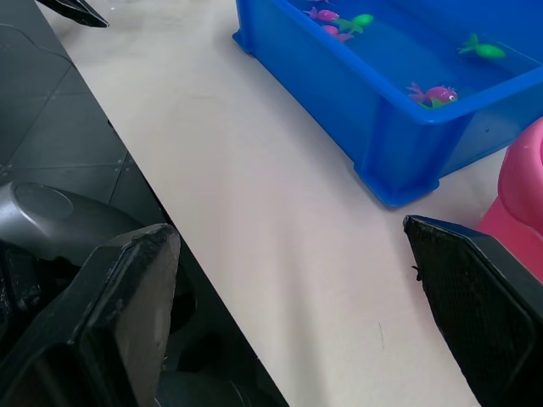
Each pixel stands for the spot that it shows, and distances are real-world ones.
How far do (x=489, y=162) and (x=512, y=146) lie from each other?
11.2cm

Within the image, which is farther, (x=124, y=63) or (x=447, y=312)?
(x=124, y=63)

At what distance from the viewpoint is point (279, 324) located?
0.184m

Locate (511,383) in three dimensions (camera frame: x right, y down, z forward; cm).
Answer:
(4.3, 3.3, 5.9)

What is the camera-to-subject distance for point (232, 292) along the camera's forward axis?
19.7 cm

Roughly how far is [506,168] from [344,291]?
0.101m

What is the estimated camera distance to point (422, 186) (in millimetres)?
228

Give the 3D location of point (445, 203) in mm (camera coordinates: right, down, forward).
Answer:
(118, 2, 225)

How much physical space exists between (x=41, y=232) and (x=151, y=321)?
351mm

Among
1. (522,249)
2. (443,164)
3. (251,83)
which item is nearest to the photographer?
(522,249)

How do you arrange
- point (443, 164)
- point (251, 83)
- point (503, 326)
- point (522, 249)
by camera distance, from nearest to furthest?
1. point (503, 326)
2. point (522, 249)
3. point (443, 164)
4. point (251, 83)

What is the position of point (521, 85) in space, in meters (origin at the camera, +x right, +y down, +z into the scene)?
(0.139, -0.064, 0.184)

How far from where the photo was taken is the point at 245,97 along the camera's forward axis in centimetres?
29.6

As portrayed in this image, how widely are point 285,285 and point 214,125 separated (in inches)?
5.88

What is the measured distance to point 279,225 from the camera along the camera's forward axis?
219 millimetres

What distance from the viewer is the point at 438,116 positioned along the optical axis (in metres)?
0.173

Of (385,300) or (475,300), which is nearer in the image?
(475,300)

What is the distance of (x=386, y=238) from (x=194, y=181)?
0.139 meters

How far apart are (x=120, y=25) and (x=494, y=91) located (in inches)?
15.28

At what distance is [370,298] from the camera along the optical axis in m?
0.187

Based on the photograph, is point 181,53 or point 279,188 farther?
point 181,53

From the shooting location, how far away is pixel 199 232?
0.725ft

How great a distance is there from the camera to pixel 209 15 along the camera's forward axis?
390 millimetres
